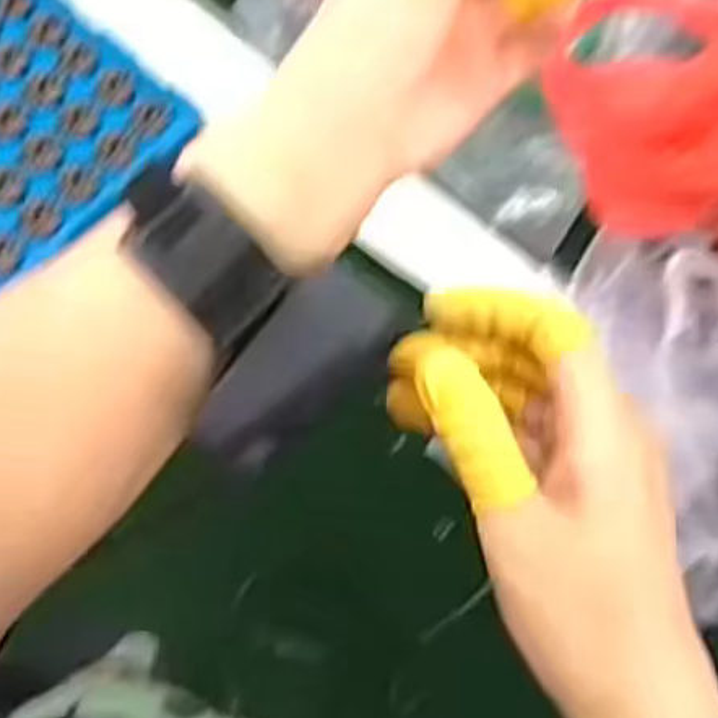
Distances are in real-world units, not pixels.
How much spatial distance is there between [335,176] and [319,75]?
3.3 cm

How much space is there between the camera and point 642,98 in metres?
0.568

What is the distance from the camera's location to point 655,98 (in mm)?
568

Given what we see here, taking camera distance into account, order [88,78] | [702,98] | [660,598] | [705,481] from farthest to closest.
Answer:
[88,78] → [705,481] → [702,98] → [660,598]

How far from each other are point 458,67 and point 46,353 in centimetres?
17.8

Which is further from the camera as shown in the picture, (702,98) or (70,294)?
(702,98)

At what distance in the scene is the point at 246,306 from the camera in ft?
0.967

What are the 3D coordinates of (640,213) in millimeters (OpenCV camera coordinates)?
(175, -93, 614)

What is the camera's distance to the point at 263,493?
0.632 meters

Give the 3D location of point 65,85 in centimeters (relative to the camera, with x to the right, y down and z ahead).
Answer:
(-22.7, -21.2, 70.7)

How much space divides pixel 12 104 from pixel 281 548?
1.267 feet

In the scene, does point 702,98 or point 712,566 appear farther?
point 712,566

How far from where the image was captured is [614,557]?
283 millimetres

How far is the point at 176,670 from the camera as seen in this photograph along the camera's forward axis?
1.944ft

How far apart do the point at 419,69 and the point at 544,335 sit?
3.72 inches

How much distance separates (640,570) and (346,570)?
15.33 inches

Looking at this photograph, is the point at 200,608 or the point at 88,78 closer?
the point at 200,608

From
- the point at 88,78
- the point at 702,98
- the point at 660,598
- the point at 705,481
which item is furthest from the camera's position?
the point at 88,78

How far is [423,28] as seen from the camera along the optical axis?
0.303 metres

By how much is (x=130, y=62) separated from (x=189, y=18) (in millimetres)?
76

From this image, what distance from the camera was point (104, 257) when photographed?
0.298m

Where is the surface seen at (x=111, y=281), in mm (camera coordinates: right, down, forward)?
(-78, -24, 296)

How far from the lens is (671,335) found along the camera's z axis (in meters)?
0.610
